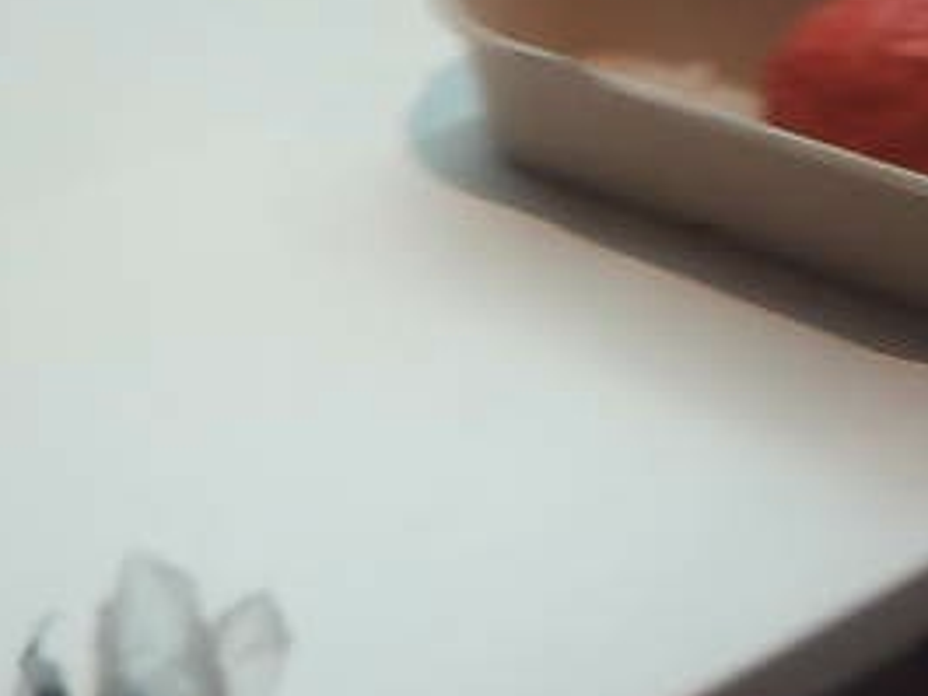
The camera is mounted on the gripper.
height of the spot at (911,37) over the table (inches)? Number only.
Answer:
2.8
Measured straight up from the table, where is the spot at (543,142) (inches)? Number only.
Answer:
0.6
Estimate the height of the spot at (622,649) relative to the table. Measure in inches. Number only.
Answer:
0.0
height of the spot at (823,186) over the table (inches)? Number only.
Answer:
1.4
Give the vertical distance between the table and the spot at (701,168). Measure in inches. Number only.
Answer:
1.1
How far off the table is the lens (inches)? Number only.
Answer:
10.2
